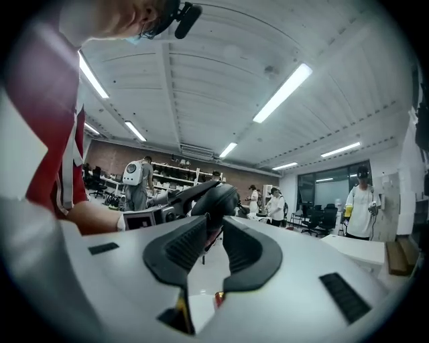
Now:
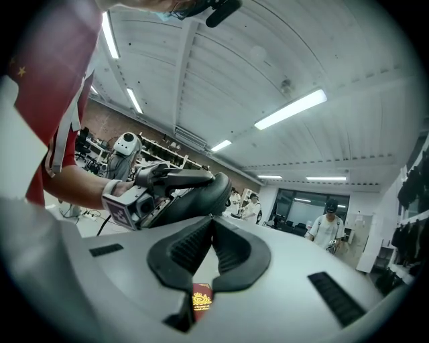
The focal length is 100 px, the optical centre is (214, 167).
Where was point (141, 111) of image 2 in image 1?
[144, 139]
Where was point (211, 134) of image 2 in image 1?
[215, 141]
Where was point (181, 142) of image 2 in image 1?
[189, 157]
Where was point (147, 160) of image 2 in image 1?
[162, 182]
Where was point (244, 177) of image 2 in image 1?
[260, 174]
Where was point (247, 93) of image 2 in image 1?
[236, 92]
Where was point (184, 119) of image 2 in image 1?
[186, 136]
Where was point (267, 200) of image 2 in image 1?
[290, 190]
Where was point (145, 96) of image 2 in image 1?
[143, 124]
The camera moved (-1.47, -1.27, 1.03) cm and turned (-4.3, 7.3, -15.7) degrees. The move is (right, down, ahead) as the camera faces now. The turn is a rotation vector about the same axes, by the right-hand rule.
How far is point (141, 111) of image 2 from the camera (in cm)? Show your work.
Match in image 1: (144, 139)
Lens distortion: too large to triangulate
Depth by eye ≈ 272.6 cm
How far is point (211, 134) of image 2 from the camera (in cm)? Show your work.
Match in image 1: (215, 141)
Lens distortion: small
Without the rotation = (215, 141) rotated by (4.3, -7.3, 15.7) degrees = (210, 132)
Parallax in y = 132 - 134 = -2 px, too small to triangulate
Depth by eye ≈ 343.6 cm
